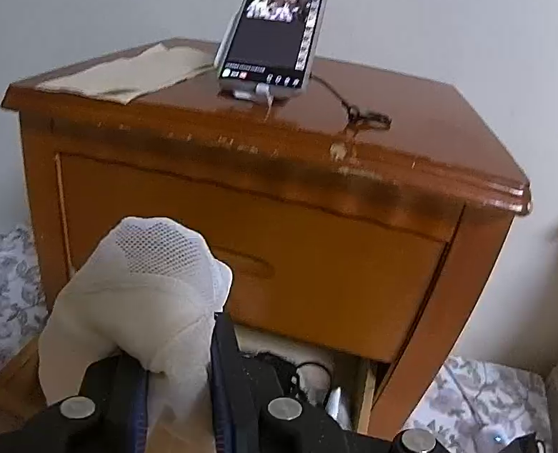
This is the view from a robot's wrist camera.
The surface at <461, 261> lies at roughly 35.3 cm from the camera.
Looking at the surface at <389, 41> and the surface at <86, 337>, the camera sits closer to the surface at <86, 337>.
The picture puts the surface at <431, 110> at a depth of 44.6 cm.
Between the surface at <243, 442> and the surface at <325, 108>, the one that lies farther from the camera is the surface at <325, 108>.
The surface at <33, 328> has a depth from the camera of 70.4 cm.
